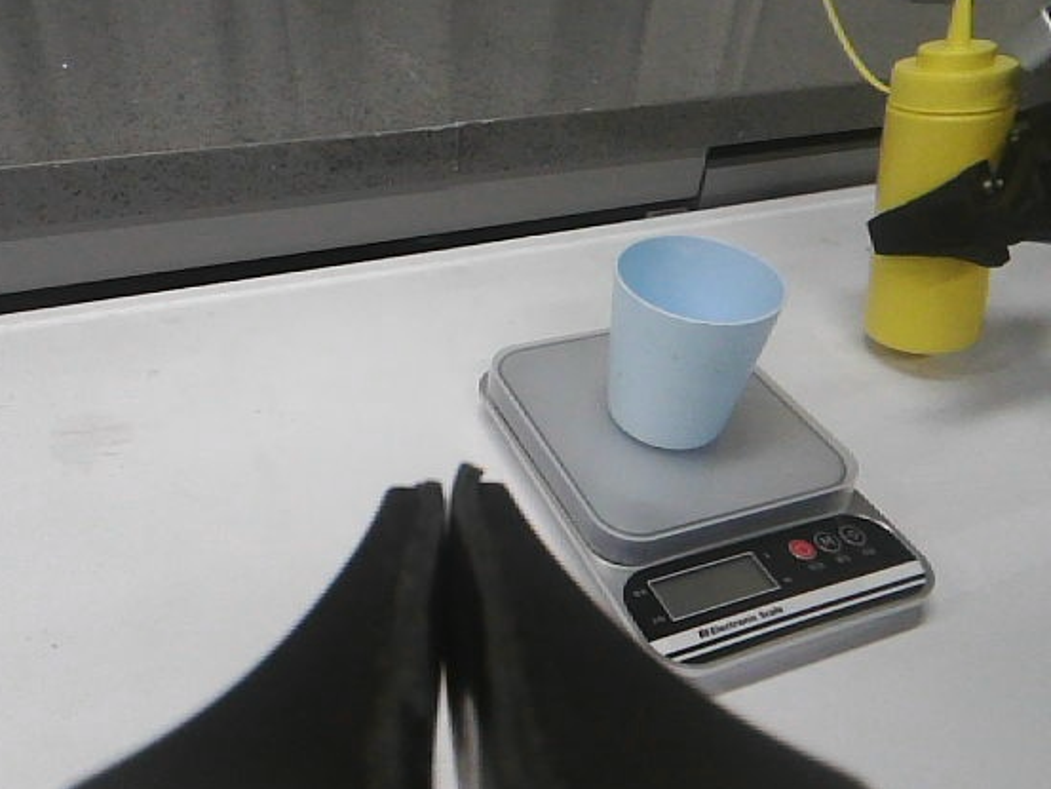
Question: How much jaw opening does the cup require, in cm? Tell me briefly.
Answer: The breadth of the cup is about 6 centimetres.

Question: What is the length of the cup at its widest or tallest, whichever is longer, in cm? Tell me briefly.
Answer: Based on the photo, the length of the cup is estimated at 10 centimetres.

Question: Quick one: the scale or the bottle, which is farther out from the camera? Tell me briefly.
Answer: Depth comparison of the bottle and the scale: the farther is the bottle.

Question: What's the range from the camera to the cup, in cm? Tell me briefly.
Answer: The estimated depth of the cup from the camera is 46 centimetres.

